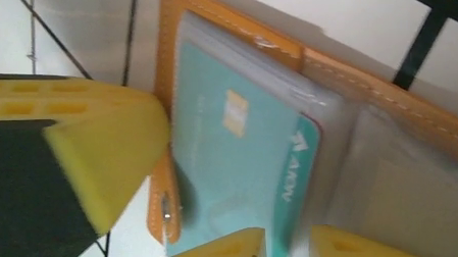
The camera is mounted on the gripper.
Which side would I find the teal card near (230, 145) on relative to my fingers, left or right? left
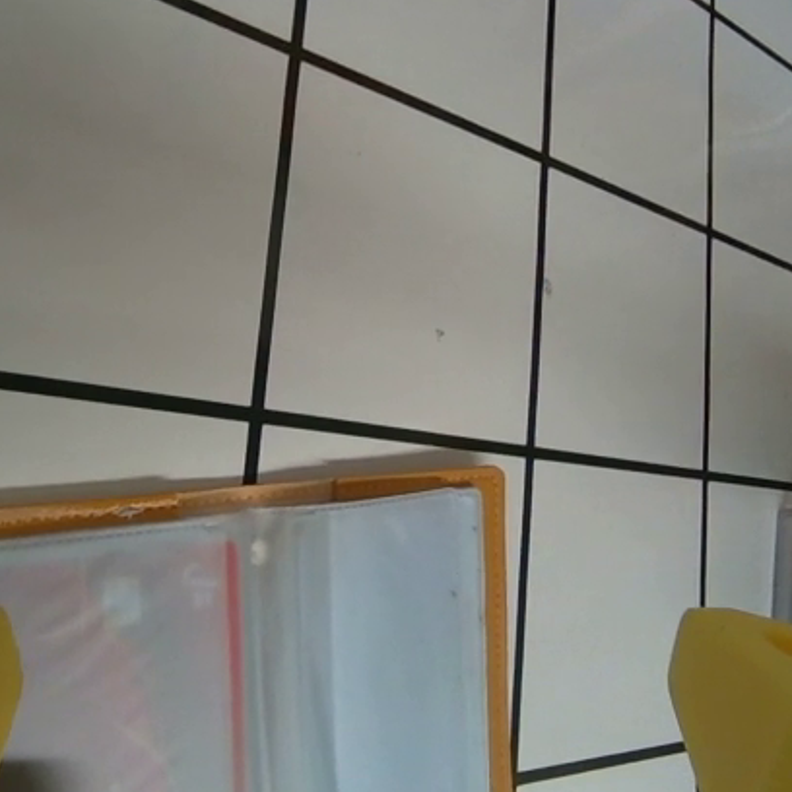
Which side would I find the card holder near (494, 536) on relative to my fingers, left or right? right
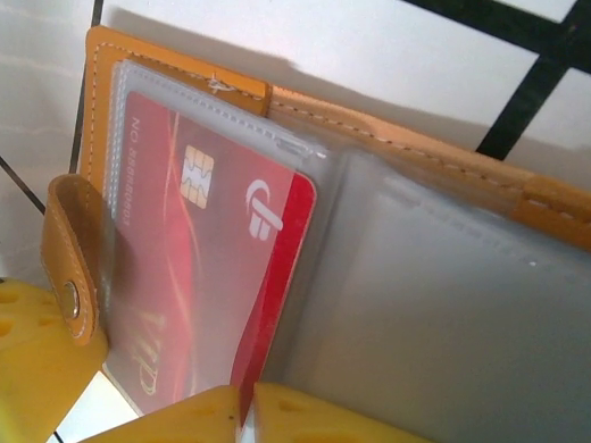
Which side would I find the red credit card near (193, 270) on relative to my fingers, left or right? left
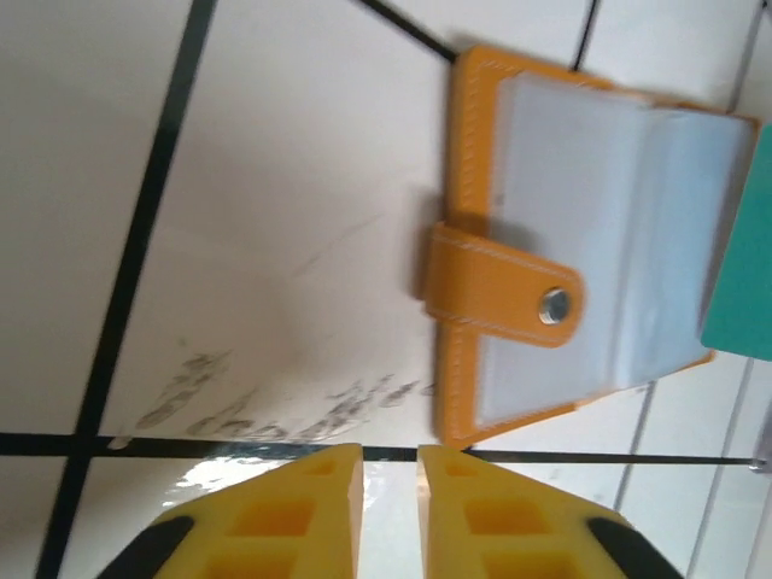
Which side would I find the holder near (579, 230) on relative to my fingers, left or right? right
